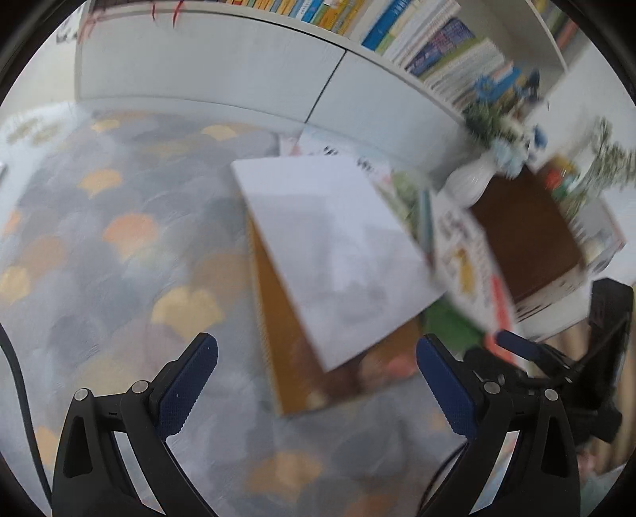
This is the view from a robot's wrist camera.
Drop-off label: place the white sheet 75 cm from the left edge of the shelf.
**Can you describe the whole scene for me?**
A table or similar surface with a grey, yellow and orange scale-like pattern holds a white sheet lying on a brown book or notebook, with more printed items beside it. Behind it are white panels and a shelf filled with books, and to the right are a white vase with flowers and a dark brown box-like object. Black gripper fingers with dark blue pads reach in from the bottom of the view.

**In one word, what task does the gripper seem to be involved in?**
Tidying

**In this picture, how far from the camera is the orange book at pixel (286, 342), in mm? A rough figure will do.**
209 millimeters

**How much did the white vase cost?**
I can't tell its price from the photo.

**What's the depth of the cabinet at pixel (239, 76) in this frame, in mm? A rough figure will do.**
273 millimeters

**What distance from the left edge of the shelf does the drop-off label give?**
75 cm

